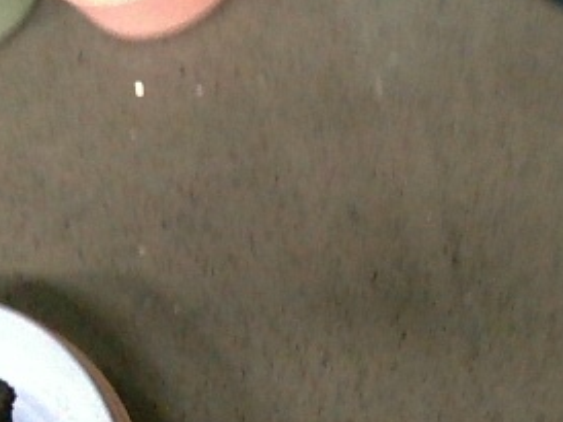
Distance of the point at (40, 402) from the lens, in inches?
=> Depth: 12.9 inches.
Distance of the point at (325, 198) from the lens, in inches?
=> That's 14.6 inches.
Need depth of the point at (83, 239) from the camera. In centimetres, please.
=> 39.5 centimetres.
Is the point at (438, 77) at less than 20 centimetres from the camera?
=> No
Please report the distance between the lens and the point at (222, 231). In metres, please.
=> Around 0.377 metres.
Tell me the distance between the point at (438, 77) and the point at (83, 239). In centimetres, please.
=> Estimated: 18.7 centimetres.
